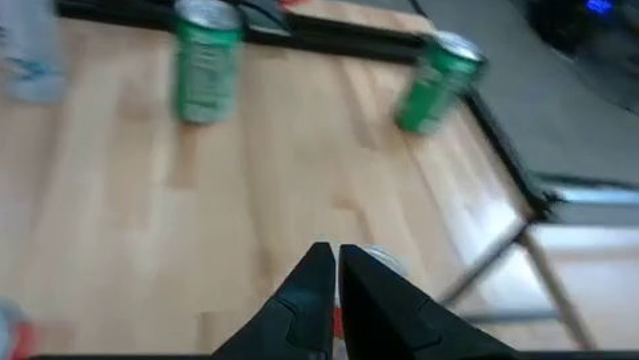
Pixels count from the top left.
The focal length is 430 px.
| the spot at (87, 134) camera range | 431 mm. |
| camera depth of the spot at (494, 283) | 450 mm. |
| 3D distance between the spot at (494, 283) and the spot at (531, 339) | 62 mm. |
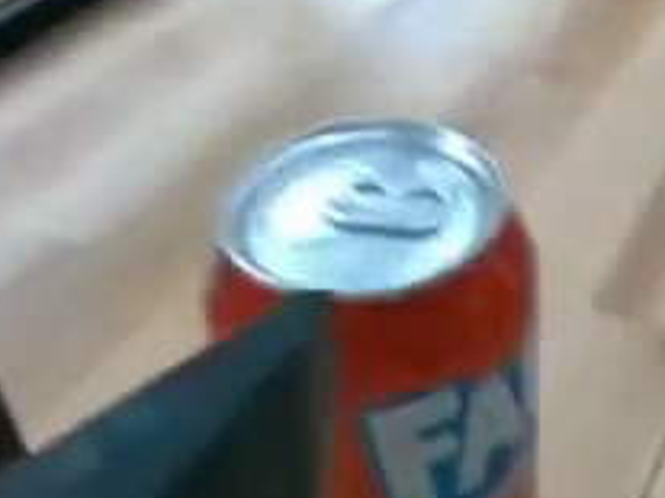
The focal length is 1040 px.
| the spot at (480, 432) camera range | 197 mm. |
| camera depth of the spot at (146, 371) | 345 mm. |
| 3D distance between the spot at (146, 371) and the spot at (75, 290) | 52 mm. |
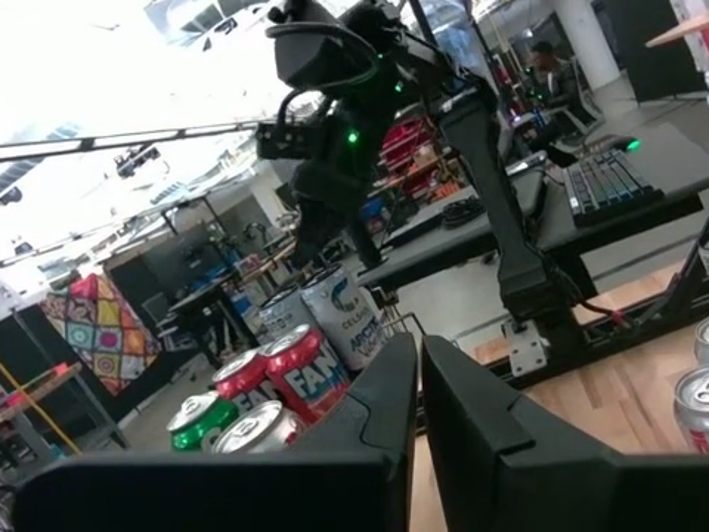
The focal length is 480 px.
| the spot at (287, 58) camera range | 386 mm. |
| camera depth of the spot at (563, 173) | 1228 mm. |
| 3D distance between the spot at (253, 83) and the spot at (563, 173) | 4576 mm. |
